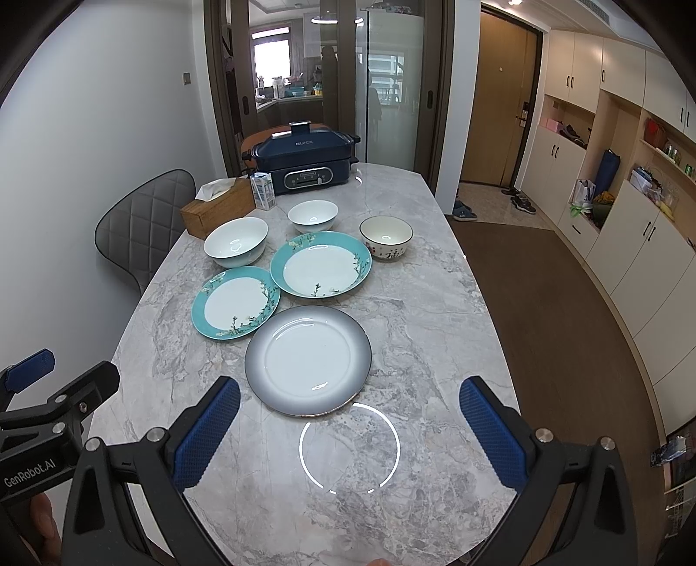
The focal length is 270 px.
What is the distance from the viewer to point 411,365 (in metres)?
0.414

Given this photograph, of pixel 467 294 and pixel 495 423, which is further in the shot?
pixel 467 294

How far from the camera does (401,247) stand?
1.745 ft

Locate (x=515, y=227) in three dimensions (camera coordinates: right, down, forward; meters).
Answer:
(1.572, -0.706, 2.105)

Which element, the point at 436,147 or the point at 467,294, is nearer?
the point at 467,294

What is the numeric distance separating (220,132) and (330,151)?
1307 mm

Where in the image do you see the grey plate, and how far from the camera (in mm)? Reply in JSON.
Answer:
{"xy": [308, 359], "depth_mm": 417}

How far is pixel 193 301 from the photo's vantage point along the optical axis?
51.0 centimetres

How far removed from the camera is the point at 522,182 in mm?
2561

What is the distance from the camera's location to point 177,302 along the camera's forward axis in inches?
20.02

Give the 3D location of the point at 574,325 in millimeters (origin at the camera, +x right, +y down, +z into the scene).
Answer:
(1560, 161, 1356)

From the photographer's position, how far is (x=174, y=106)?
96.3 cm

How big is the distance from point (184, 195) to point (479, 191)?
2.852 meters

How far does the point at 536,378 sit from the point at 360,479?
4.326 feet

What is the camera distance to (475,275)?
1.652 m

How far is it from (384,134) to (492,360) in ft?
6.262

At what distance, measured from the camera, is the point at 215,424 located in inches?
3.43

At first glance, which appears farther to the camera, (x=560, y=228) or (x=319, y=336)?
(x=560, y=228)
